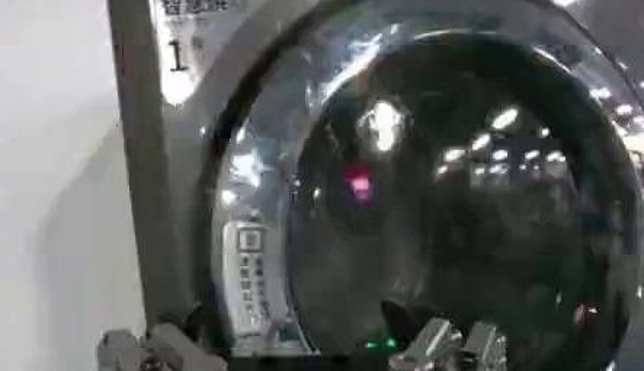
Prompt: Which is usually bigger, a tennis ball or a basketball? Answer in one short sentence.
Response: A basketball is bigger than a tennis ball.

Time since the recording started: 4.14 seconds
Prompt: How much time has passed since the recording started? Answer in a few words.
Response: 4.14 seconds

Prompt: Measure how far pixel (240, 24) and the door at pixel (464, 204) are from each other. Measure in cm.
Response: Around 33.5 centimeters

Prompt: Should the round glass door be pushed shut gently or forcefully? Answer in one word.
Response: Gently

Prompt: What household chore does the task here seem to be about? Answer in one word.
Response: Laundry

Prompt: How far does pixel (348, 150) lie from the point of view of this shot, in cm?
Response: Around 56.1 centimeters

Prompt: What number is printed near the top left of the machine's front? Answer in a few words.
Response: The number 1

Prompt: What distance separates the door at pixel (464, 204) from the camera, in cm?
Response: Around 59.8 centimeters

